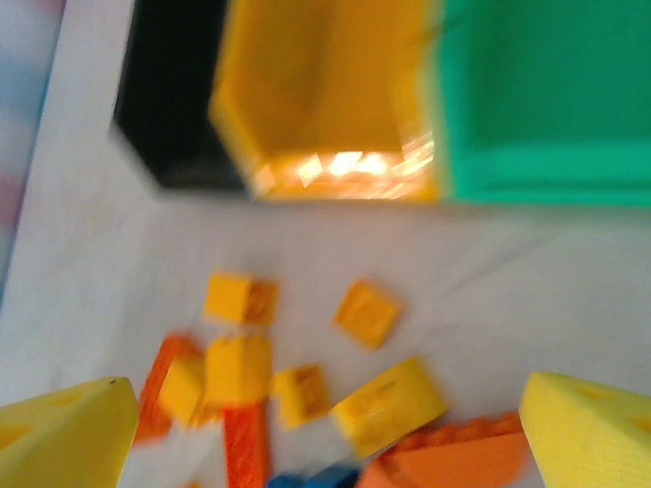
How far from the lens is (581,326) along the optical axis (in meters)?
0.182

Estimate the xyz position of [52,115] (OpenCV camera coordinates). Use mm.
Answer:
(-378, -183, 558)

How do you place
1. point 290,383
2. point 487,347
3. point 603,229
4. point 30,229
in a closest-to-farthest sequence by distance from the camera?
point 603,229
point 487,347
point 290,383
point 30,229

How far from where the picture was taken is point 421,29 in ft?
0.520

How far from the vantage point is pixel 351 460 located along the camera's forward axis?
23.7 centimetres

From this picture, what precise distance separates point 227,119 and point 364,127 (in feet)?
0.284

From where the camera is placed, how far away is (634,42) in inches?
7.21

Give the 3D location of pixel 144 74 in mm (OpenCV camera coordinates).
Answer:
(-135, -132, 306)

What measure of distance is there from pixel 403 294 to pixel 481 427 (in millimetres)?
80

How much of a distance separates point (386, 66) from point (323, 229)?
0.112 m

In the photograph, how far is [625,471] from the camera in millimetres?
63

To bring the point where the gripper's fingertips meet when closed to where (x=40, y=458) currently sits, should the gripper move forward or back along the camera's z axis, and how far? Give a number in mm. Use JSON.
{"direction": "back", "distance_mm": 29}

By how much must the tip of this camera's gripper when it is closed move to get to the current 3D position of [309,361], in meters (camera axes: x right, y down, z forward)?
(-0.009, 0.041, 0.170)

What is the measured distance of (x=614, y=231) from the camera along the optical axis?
0.180 metres

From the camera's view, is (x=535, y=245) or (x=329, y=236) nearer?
(x=535, y=245)

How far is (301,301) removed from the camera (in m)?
0.273

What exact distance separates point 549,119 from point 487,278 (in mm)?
85

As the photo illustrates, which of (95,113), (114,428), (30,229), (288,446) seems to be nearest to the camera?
(114,428)

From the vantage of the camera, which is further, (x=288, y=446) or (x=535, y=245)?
(x=288, y=446)

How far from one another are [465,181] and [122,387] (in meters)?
0.156

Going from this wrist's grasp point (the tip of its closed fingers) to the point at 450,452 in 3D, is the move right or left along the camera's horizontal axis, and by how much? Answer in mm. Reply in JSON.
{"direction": "right", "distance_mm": 56}

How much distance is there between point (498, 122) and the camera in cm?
21.1

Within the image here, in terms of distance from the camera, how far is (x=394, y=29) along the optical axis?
0.833ft

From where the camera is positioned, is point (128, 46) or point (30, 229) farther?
point (30, 229)

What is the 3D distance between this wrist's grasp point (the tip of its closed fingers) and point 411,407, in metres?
0.129

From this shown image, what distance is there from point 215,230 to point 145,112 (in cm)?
10.6

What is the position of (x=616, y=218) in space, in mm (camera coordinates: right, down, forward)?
(135, -12, 180)
